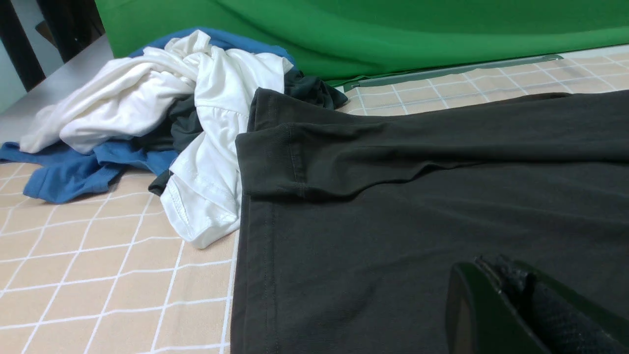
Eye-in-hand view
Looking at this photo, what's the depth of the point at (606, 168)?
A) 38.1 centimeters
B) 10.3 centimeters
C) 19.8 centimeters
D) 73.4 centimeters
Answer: A
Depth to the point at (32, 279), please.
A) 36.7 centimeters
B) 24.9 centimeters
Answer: A
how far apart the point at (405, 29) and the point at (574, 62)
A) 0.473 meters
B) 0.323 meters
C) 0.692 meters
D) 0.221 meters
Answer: D
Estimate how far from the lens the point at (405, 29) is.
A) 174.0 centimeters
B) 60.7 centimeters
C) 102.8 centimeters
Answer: B
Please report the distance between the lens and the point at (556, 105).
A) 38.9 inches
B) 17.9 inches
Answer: B
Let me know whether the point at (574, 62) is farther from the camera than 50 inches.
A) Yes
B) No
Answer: B
